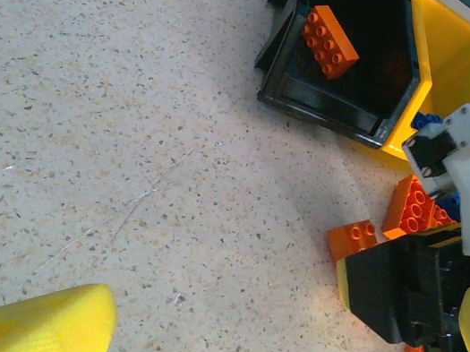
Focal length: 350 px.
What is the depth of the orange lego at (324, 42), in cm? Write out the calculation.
True size ≈ 3.6 cm
Endpoints: (311, 51), (343, 31)
Apparent size = √((343 - 311)² + (51 - 31)²) = 38 px
Distance = focal length · true size / apparent size = 350 · 3.6 / 38 = 33.2 cm
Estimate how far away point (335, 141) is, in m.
0.33
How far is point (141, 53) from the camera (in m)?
0.26
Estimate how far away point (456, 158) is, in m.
0.18
